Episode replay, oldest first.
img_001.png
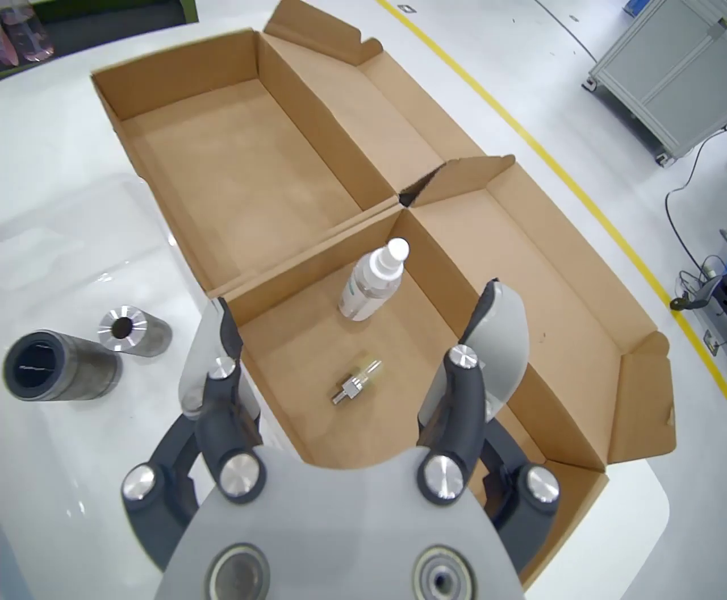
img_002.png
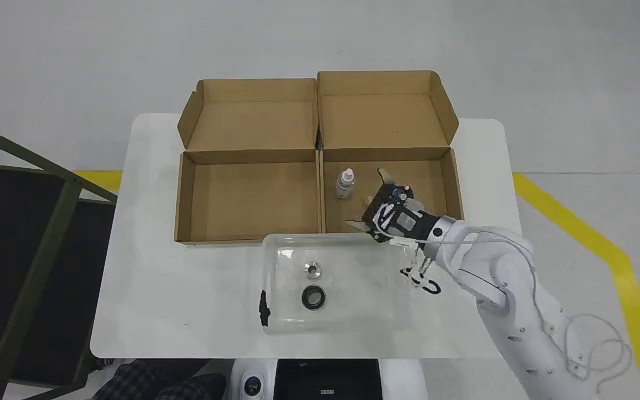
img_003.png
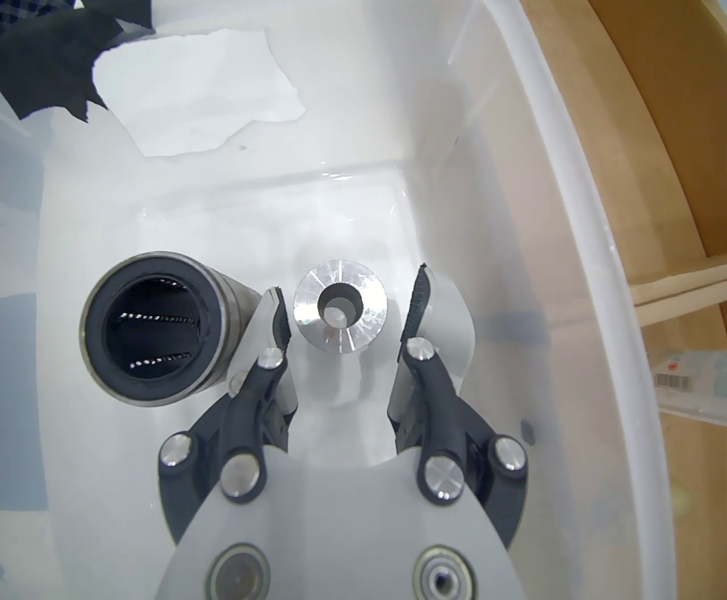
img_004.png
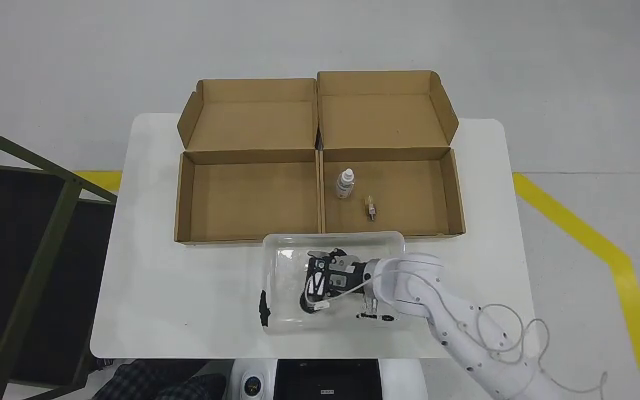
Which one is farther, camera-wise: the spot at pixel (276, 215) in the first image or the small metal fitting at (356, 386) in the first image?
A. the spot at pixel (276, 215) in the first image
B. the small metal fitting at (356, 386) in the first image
A
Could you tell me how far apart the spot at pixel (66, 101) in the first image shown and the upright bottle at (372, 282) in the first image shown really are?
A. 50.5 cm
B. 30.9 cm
A
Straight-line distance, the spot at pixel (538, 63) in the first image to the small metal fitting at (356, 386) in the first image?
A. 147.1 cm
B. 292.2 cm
B
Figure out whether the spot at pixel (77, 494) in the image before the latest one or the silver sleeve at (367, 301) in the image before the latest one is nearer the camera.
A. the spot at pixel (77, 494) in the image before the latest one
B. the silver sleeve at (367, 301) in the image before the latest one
B
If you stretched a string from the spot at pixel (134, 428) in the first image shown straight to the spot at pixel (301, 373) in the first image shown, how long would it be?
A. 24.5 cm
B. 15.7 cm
B
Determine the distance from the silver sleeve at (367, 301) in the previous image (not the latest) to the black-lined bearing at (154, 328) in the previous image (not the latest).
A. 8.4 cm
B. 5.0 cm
A
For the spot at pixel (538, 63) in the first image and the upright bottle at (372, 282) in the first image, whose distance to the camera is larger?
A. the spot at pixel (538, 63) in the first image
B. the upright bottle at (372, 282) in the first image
A
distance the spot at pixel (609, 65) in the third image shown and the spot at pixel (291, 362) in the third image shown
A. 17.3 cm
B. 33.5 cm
B
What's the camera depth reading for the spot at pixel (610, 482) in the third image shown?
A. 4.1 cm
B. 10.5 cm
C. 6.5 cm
C
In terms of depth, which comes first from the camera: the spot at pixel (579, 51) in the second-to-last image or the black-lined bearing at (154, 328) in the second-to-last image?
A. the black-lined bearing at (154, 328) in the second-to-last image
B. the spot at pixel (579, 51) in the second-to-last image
A
